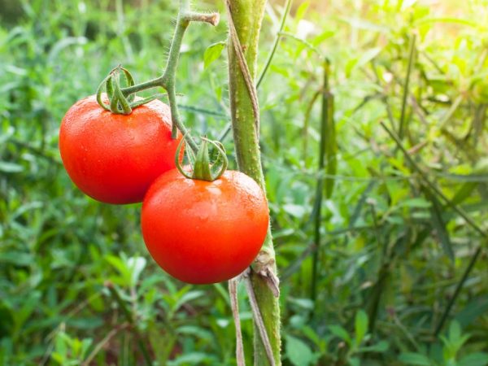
What would you say the width of the leaf seen at (x=439, y=224) is? No need to be exact.

1 cm.

Please compute the straight-line distance between the tomato seen at (x=205, y=224) and the thin twig seen at (x=407, y=87). No need to be exact.

37 cm.

Do you know how wide the tomato seen at (x=205, y=224) is? No need to be exact.

6 cm.

I'd like the distance from the camera to the green calyx seen at (x=118, y=93). No need to be exact.

49 cm.

Please compare the tomato seen at (x=205, y=224) and the thin twig seen at (x=407, y=87) and say which is nearer to the camera.

The tomato.

